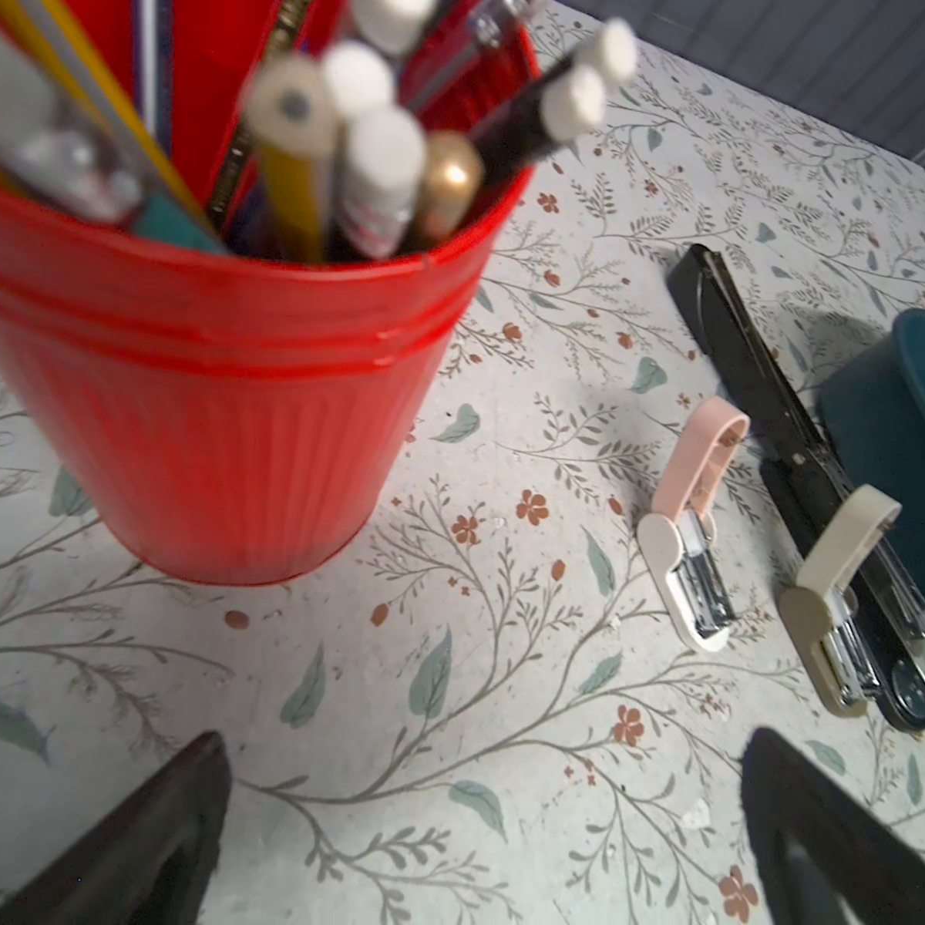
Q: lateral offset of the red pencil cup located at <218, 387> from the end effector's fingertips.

left: 37 millimetres

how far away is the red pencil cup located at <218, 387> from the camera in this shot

74 millimetres

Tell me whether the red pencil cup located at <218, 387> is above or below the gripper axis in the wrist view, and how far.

up: 63 millimetres

